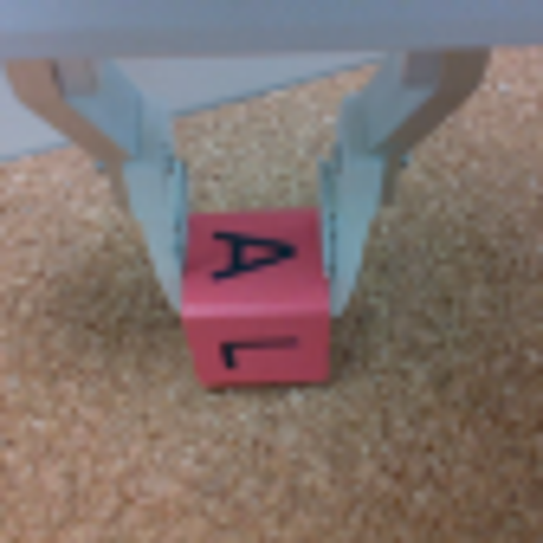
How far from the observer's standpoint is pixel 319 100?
268mm

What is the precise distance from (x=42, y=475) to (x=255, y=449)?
0.056 m

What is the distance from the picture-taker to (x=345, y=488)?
0.567ft

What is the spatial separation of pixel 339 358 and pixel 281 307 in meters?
0.038

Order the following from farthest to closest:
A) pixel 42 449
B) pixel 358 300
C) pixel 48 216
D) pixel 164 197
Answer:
pixel 48 216, pixel 358 300, pixel 42 449, pixel 164 197

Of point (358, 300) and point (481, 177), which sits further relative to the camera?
point (481, 177)

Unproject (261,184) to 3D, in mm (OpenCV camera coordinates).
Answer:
(-6, -31, 239)

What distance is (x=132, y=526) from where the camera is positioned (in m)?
0.171

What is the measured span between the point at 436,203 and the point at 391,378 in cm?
7.2

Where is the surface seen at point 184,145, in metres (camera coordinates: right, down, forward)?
(-0.035, -0.048, 0.255)

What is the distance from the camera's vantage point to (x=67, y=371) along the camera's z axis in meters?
0.198

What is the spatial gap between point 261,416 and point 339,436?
0.86 inches

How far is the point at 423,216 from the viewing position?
23.2cm

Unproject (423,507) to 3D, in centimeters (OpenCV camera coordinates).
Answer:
(3.6, 5.8, 16.9)

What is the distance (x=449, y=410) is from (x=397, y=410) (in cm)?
1.4

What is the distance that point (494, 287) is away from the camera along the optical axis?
0.693 ft

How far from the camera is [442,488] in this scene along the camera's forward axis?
17.2 cm

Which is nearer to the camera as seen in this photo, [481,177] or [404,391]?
[404,391]

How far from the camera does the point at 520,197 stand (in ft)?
0.772

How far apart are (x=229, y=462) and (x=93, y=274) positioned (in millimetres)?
79

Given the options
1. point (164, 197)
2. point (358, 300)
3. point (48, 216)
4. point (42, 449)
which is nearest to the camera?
point (164, 197)

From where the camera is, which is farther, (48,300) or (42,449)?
(48,300)

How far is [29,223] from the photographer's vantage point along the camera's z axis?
0.236m
